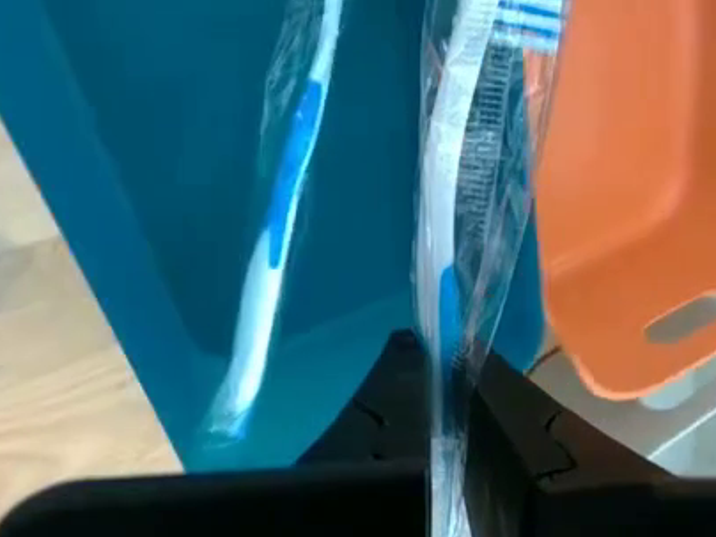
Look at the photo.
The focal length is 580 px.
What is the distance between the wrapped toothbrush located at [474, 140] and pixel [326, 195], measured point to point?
13.5 cm

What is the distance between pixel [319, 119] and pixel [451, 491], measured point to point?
14.4 cm

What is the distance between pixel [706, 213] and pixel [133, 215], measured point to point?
26.0 cm

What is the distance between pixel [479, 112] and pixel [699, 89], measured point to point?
23.1 cm

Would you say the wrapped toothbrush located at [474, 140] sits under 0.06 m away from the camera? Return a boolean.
false

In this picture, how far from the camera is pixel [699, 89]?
25.6 cm

